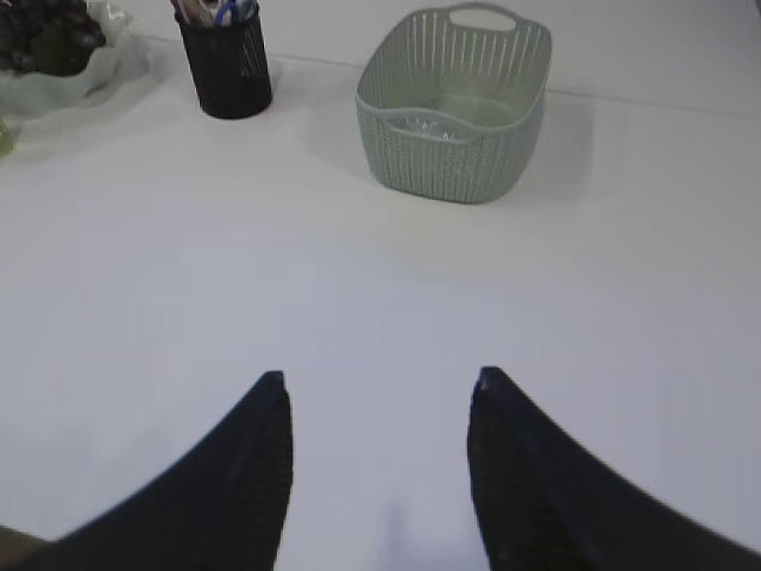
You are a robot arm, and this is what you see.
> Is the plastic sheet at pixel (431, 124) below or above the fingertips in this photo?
above
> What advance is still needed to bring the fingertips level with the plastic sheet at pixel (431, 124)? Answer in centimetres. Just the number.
36.0
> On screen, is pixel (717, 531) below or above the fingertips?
below
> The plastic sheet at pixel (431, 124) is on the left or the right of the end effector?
right
